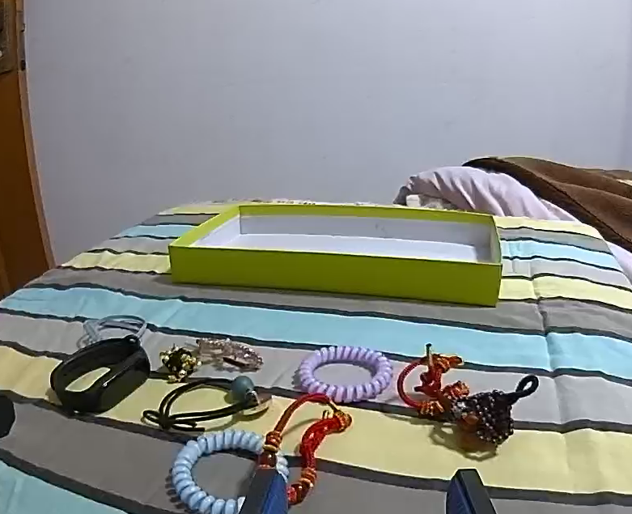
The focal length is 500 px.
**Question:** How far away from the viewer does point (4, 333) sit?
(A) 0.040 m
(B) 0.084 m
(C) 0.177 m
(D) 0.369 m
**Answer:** D

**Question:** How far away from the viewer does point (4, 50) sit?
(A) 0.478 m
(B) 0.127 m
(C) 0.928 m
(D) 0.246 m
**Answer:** C

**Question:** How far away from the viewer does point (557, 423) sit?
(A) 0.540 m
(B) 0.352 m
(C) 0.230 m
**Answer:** C

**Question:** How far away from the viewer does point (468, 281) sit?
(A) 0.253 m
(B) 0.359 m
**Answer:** B

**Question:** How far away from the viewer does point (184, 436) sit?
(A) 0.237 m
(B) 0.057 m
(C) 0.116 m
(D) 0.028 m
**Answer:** A

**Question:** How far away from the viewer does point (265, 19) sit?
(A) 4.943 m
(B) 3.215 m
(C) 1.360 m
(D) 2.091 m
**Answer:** C

